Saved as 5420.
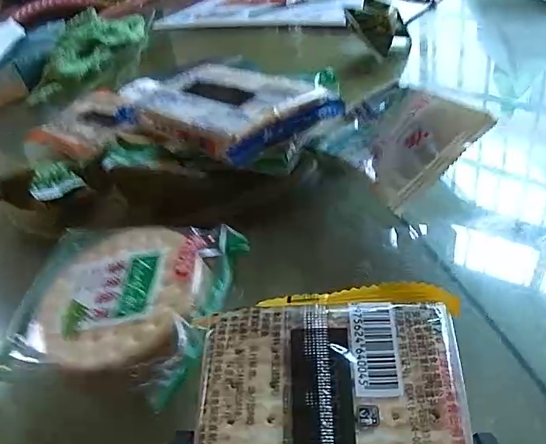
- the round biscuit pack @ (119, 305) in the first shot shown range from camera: 172 millimeters
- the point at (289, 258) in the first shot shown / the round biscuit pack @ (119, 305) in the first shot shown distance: 93 millimeters
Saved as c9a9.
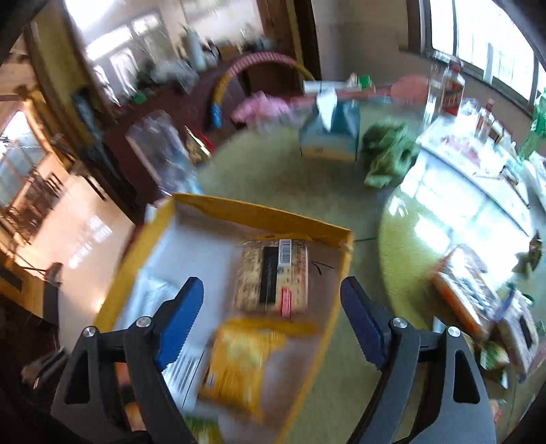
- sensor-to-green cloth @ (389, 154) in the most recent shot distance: 251 millimeters
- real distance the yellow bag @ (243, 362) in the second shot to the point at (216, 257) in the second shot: 125 millimeters
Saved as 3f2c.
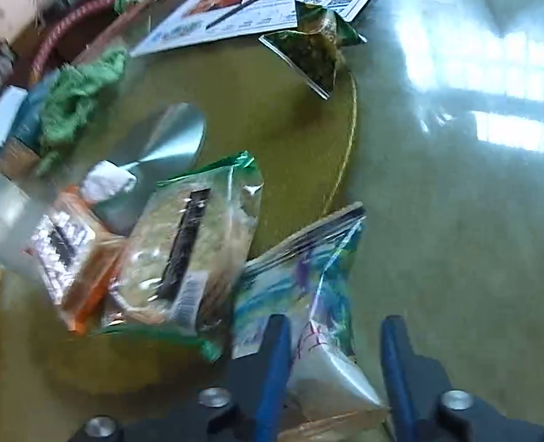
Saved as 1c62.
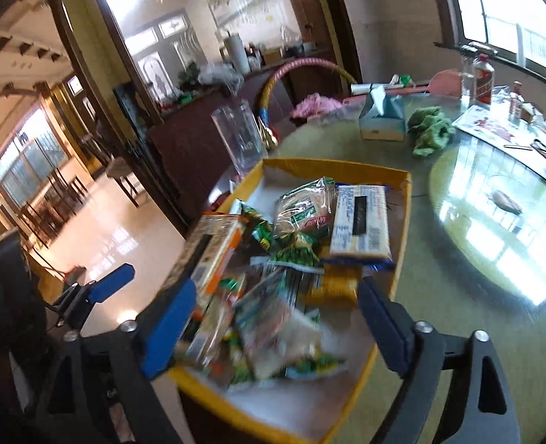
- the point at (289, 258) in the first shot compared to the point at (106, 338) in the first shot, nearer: the point at (106, 338) in the first shot
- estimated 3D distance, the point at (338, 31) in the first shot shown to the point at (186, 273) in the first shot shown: 326 millimeters
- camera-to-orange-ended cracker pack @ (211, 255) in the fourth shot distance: 226 millimeters
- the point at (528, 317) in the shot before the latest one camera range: 125 millimeters
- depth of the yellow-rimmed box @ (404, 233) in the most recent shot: 200 millimeters
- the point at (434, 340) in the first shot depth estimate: 115 millimeters
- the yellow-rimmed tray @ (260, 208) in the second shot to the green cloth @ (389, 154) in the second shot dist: 200 millimeters
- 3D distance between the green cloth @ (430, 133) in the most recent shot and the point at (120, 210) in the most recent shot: 2910 millimeters
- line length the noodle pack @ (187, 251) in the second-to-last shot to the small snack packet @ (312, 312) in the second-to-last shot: 80 millimeters
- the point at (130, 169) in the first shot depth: 223 millimeters
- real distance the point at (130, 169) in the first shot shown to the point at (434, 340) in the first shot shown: 164 millimeters
